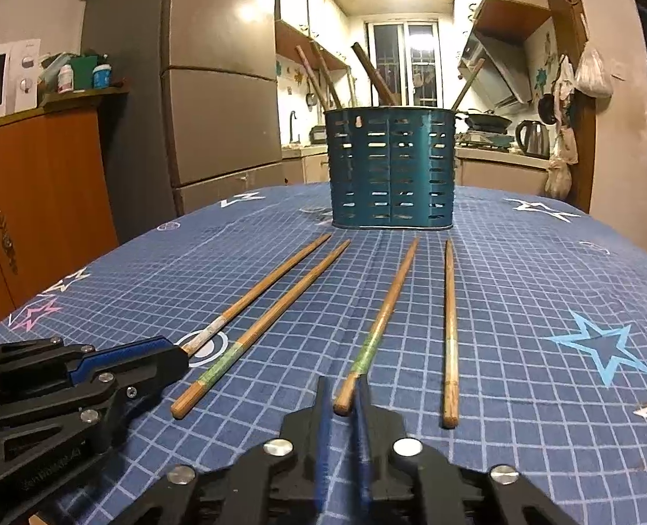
<question>Guess how far the surface at (479, 254) is from the lens. Roughly is fine.</question>
<answer>About 27 centimeters.</answer>
<question>Next, the distance between the surface at (479, 254) and the surface at (184, 420). Roughly is fine.</question>
<answer>About 27 centimeters.</answer>
<question>Compute the depth of the surface at (339, 142) in camera coordinates. Roughly is fine.</question>
<answer>About 35 centimeters.</answer>
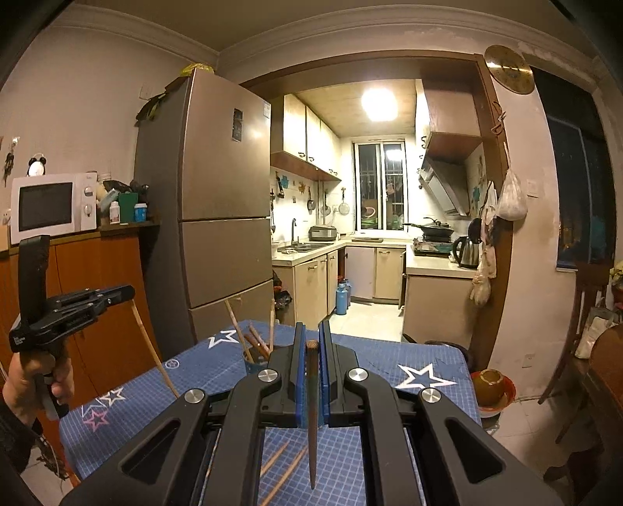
<question>Guess how far the surface at (231, 209) is from the lens. Roughly is fine.</question>
<answer>About 103 centimeters.</answer>
<question>Next, the distance between the surface at (319, 205) and the surface at (118, 340). Roughly is fine.</question>
<answer>About 311 centimeters.</answer>
<question>Compute the depth of the surface at (425, 196) in camera coordinates. Roughly is fine.</question>
<answer>About 292 centimeters.</answer>
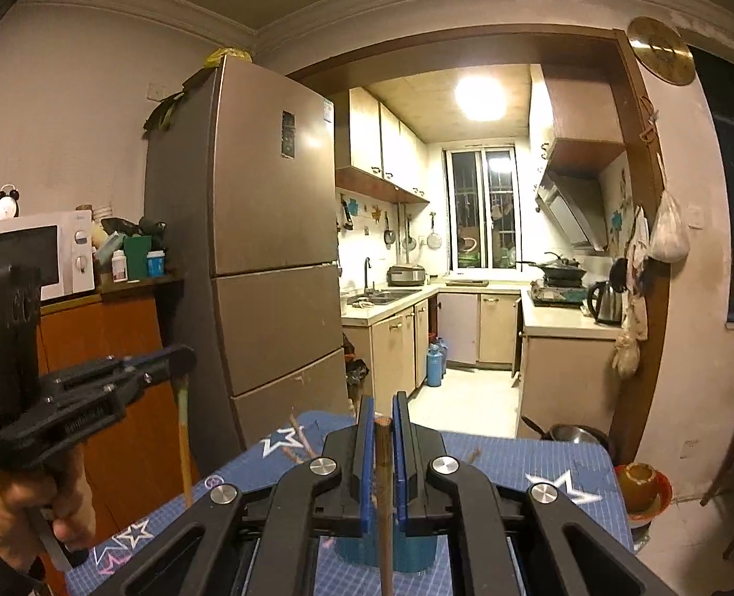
<question>Guess how far the surface at (230, 326) is from the lens. Roughly is fine.</question>
<answer>About 86 centimeters.</answer>
<question>Next, the distance between the surface at (127, 481) and the surface at (150, 178). Roughly is fine.</question>
<answer>About 113 centimeters.</answer>
<question>Compute the depth of the surface at (626, 366) in camera coordinates. Roughly is fine.</question>
<answer>About 98 centimeters.</answer>
